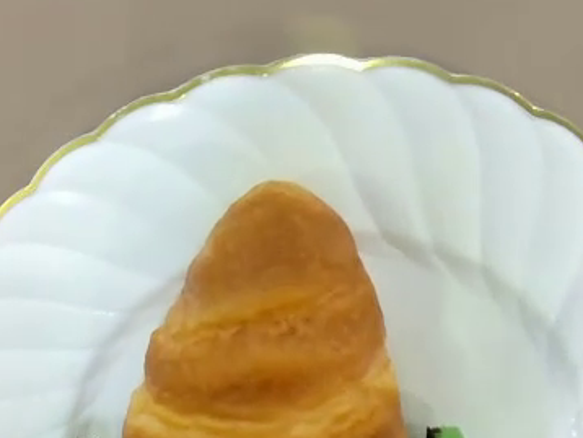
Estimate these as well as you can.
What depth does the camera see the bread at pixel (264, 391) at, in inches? about 4.1 inches
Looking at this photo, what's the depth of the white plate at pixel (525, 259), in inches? about 5.2 inches
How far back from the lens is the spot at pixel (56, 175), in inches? about 4.9 inches
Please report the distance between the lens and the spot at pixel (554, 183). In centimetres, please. about 12.5 centimetres
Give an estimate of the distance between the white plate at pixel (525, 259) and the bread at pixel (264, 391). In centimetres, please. about 7.0 centimetres
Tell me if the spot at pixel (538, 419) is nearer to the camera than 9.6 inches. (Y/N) Y
